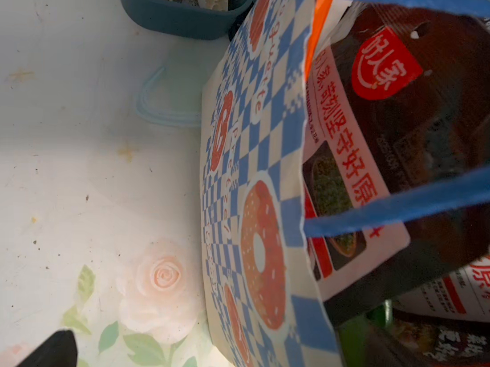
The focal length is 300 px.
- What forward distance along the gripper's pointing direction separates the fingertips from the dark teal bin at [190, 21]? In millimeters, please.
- ~327 mm.
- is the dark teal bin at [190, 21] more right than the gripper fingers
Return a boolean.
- False
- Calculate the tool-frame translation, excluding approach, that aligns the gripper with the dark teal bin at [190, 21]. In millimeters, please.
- Left 33 mm, then up 69 mm.
